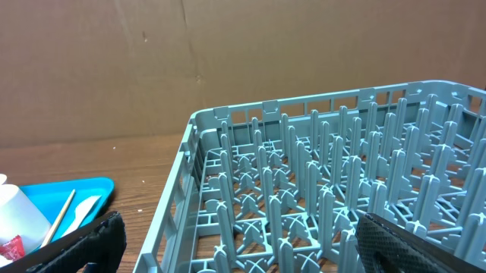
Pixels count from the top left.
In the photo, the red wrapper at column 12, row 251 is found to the left of the gripper.
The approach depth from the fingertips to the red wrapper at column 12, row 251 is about 14.1 centimetres.
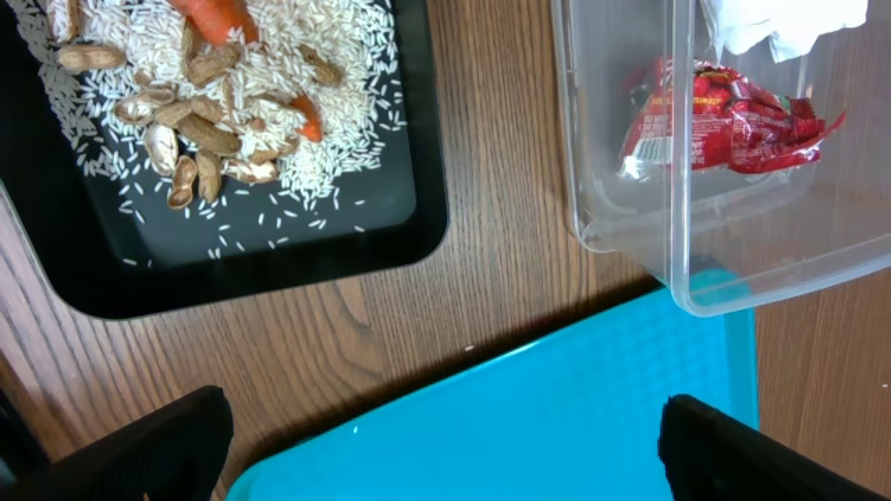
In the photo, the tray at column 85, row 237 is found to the left of the gripper.
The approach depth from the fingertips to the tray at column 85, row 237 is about 13.4 centimetres.
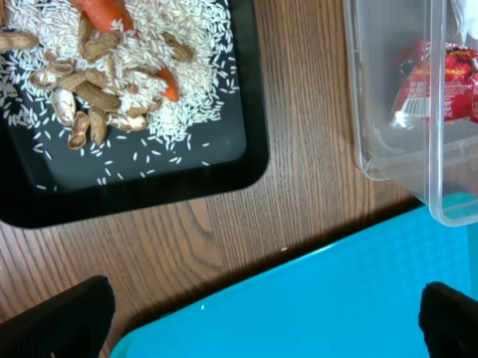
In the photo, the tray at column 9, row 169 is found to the left of the gripper.
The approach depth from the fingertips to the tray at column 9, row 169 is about 13.4 centimetres.
